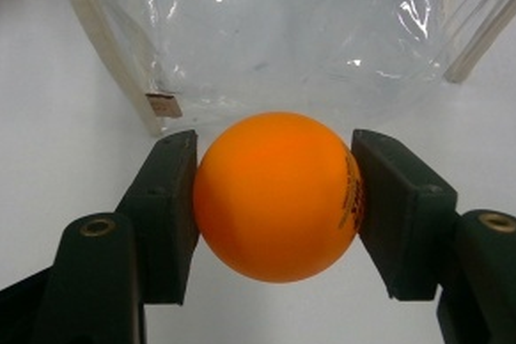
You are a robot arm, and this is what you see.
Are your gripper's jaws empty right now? No, they're holding something.
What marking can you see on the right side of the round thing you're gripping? There is small dark printed text on it.
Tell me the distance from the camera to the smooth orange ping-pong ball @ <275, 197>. About 9 cm.
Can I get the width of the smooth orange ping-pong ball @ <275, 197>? About 4 cm.
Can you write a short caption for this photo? A dark gripper holds an orange ball above a pale surface, with a clear plastic bag behind it.
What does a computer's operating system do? It manages the computer's hardware and lets other programs run on it.
